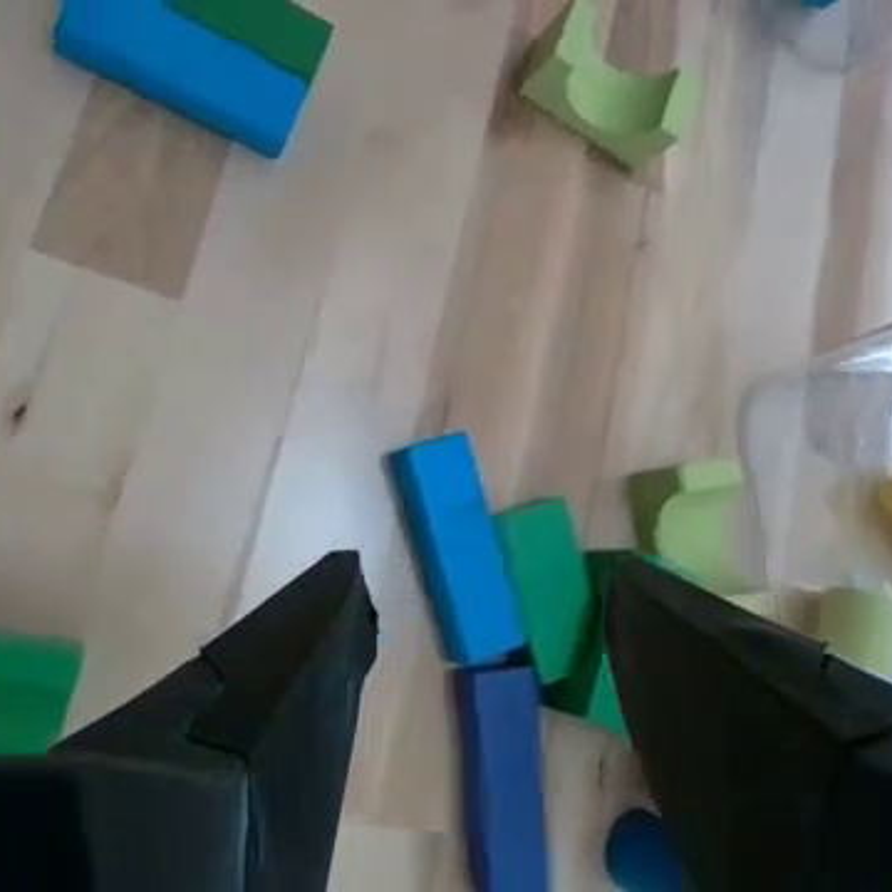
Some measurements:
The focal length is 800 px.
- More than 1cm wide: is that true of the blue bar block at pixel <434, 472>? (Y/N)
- Y
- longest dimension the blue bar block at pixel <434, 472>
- 77mm
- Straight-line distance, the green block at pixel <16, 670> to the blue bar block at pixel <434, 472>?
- 135mm
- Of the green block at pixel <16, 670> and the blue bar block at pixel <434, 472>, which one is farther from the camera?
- The blue bar block
